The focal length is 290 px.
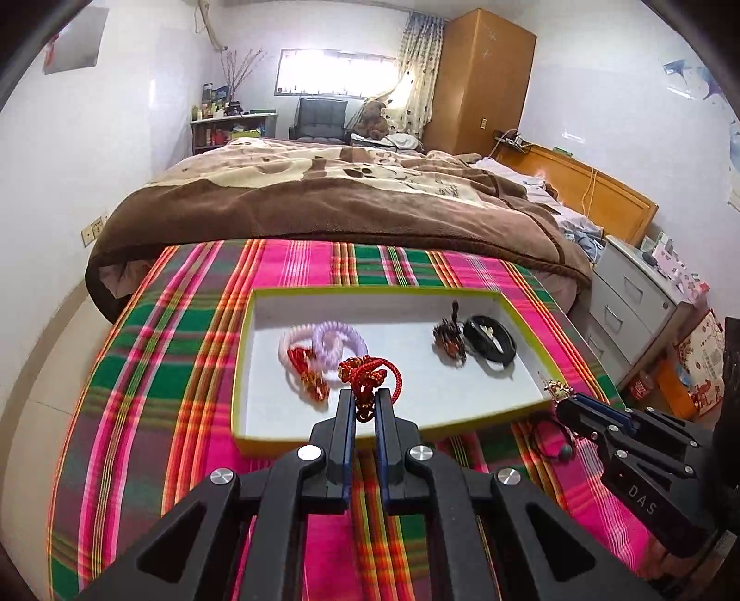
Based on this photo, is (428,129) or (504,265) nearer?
(504,265)

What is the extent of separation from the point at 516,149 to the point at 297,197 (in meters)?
1.879

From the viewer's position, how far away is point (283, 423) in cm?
19.1

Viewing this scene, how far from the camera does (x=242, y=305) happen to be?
280mm

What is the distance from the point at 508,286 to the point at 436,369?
232 mm

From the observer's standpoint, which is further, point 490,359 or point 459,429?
point 490,359

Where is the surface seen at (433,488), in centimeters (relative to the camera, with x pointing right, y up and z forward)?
(1.8, -4.4, 6.5)

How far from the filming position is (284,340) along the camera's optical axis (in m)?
0.245

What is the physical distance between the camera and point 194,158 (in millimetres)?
805

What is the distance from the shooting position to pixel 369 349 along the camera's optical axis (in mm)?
259

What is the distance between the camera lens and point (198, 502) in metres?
0.054

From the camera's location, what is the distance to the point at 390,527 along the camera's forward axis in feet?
0.480

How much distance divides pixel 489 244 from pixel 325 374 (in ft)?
2.261

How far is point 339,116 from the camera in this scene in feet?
7.022

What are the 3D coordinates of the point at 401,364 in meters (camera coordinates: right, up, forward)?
(0.031, -0.037, 0.251)

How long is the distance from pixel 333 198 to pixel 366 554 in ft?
2.518

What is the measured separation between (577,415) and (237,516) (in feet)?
0.620

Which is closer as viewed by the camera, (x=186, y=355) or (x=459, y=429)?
(x=459, y=429)

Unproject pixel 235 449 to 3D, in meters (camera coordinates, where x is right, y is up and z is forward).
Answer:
(-0.092, -0.088, 0.169)

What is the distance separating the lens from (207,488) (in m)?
0.059

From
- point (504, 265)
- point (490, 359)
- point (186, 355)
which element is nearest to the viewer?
point (186, 355)

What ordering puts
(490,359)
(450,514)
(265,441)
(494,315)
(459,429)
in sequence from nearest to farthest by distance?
(450,514)
(265,441)
(459,429)
(490,359)
(494,315)

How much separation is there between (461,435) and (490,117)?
2.435 metres
